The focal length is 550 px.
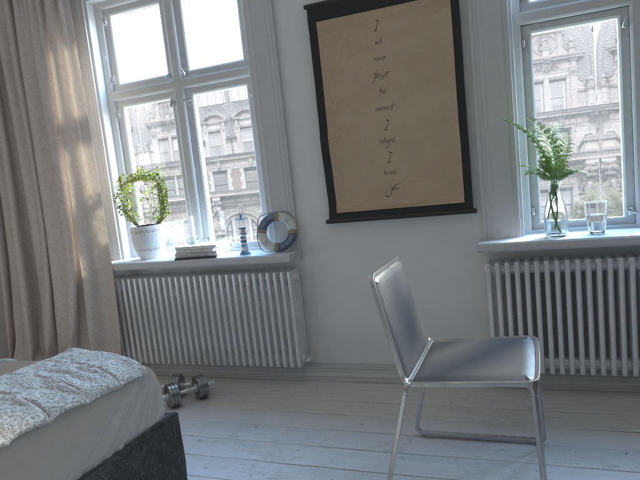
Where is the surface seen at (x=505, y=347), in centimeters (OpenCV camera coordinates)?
(67, 35, 201)

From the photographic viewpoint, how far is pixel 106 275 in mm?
3391

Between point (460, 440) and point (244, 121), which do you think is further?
point (244, 121)

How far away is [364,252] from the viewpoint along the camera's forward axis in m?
2.99

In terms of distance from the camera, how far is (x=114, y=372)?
186 cm

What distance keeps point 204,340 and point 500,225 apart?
1.79 m

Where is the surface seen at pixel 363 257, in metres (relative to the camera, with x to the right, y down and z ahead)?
(0.24, 0.04, 3.00)

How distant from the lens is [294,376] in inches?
126

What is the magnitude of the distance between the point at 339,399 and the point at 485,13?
201 cm

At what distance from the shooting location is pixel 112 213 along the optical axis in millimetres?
3528

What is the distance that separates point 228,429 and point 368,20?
6.91ft

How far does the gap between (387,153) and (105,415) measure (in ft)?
5.91

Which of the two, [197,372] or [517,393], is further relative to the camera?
[197,372]

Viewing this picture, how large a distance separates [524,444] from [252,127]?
2.16 m

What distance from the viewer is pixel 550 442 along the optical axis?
220 centimetres

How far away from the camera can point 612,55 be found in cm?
255

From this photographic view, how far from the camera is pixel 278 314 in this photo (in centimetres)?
307

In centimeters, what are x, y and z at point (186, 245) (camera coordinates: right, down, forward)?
(-79, -3, 328)

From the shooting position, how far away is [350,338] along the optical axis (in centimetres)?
310

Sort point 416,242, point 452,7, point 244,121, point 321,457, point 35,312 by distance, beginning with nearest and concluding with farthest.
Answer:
point 321,457 → point 452,7 → point 416,242 → point 244,121 → point 35,312

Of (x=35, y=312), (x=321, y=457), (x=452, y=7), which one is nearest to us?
(x=321, y=457)

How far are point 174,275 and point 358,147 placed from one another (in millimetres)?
1354

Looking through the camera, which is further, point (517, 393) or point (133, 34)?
point (133, 34)
